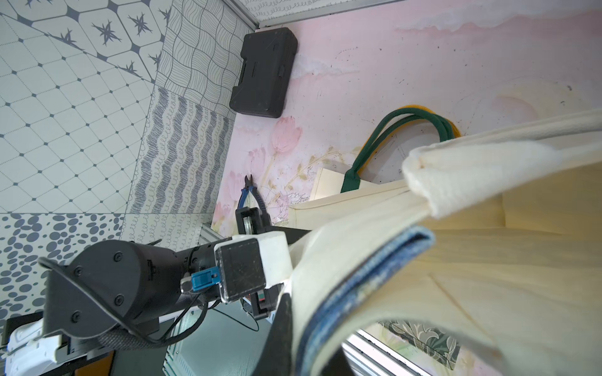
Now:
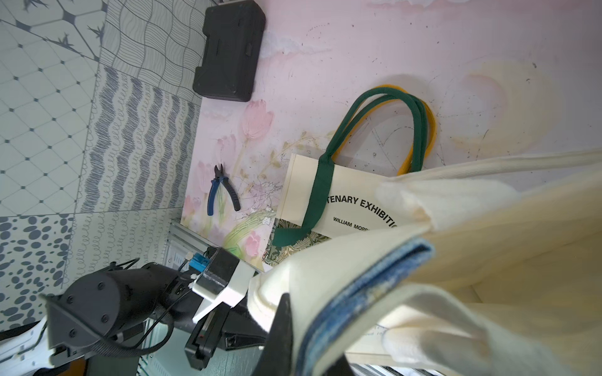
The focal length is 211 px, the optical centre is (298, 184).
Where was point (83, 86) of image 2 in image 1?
[141, 105]
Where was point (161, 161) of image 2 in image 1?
[198, 170]
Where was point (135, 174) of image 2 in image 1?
[176, 181]
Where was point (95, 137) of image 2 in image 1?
[146, 148]
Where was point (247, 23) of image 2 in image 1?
[281, 48]
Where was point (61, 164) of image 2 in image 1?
[119, 170]
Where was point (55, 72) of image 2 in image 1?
[121, 93]
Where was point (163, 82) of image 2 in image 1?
[204, 100]
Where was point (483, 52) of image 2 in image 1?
[513, 75]
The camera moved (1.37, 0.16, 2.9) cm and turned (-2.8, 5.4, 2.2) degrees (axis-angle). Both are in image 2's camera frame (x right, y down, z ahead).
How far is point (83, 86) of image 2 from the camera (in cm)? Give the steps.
Same point in image 1: (141, 105)
Lens distortion: small, but non-square pixels can throw off triangulation
Estimated depth ≈ 48.9 cm
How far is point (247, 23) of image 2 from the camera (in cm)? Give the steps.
Same point in image 1: (281, 48)
Lens distortion: small, but non-square pixels can throw off triangulation
Estimated depth ≈ 54.0 cm
